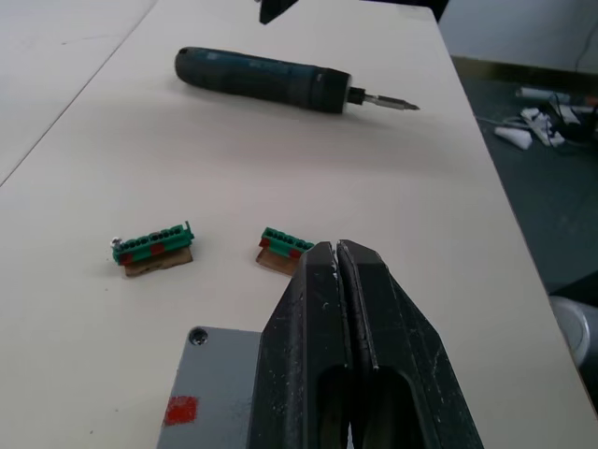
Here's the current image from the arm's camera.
At what distance from the camera does the spot at column 226, row 342 appear, in meters? Leave out the unit. -> 0.138
What's the camera depth reading for the spot at column 110, row 65, in meters? Leave out the unit. -> 0.369
Is the separation between the spot at column 195, row 389 and the camera under 0.18 m? Write 1 for yes and 0 for no. -> 1
